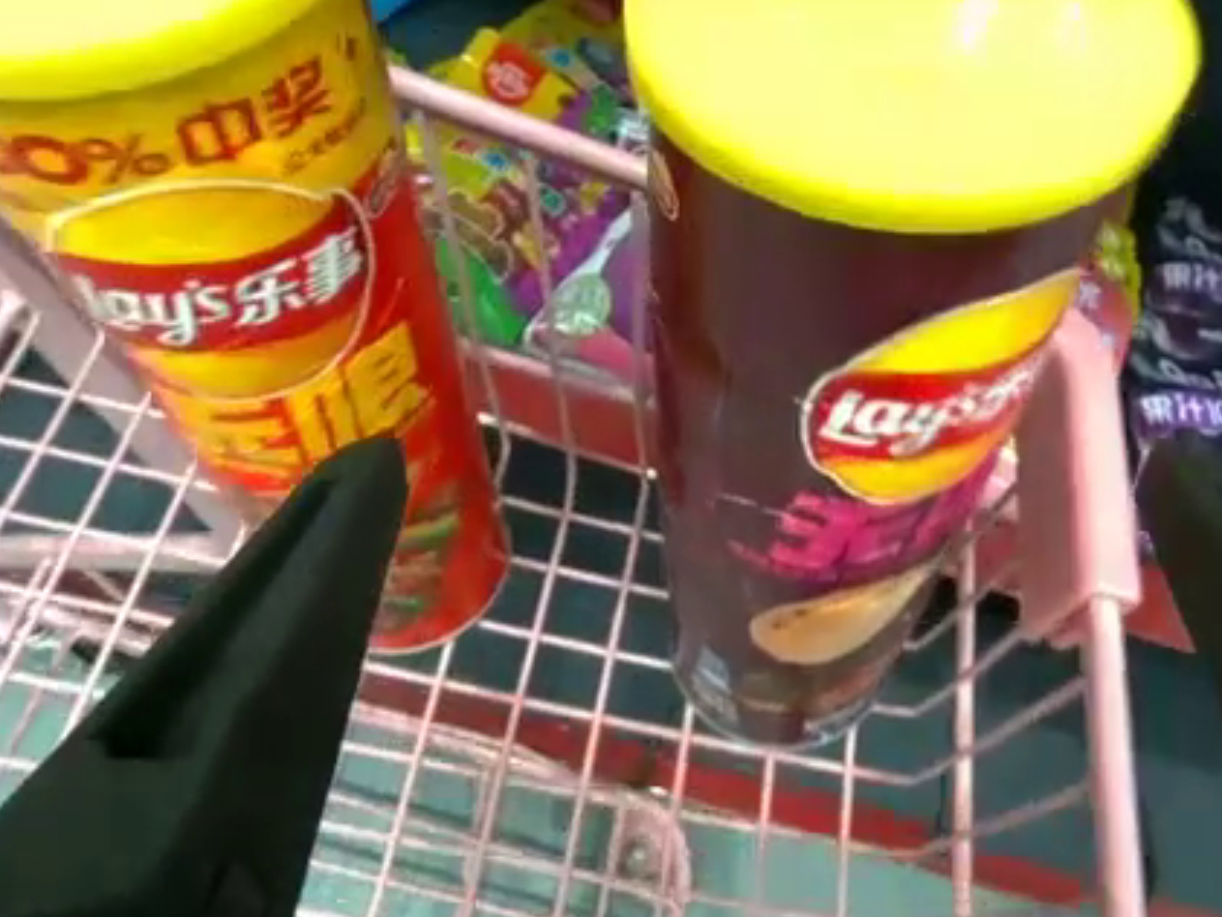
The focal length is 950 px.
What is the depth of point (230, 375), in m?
0.177
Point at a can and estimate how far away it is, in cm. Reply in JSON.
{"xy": [158, 108], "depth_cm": 13.2}
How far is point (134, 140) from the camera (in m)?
0.135
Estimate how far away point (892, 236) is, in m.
0.115
